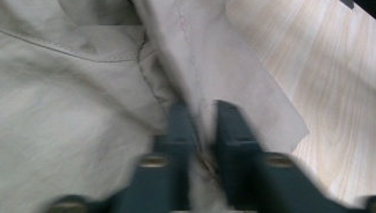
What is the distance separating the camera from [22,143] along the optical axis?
0.10 metres

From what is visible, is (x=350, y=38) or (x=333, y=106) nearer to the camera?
(x=333, y=106)

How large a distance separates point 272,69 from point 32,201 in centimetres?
17.4

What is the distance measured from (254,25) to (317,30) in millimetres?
96

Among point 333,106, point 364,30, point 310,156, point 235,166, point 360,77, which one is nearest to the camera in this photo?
point 235,166

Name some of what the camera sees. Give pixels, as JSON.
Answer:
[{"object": "fabric", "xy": [201, 89]}]

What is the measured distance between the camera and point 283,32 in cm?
23.5

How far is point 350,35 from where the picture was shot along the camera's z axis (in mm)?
303

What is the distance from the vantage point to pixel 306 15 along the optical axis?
27.8cm

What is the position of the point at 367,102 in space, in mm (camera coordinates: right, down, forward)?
(163, -4, 235)

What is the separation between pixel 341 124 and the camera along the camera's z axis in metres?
0.20

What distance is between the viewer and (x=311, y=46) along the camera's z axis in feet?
0.80

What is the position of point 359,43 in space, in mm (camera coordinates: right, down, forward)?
(201, -75, 303)

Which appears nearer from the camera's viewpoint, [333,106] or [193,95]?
[193,95]

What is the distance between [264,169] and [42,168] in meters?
0.08

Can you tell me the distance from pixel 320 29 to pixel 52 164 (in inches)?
11.35

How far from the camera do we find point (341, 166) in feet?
0.56

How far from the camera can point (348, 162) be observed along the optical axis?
177 mm
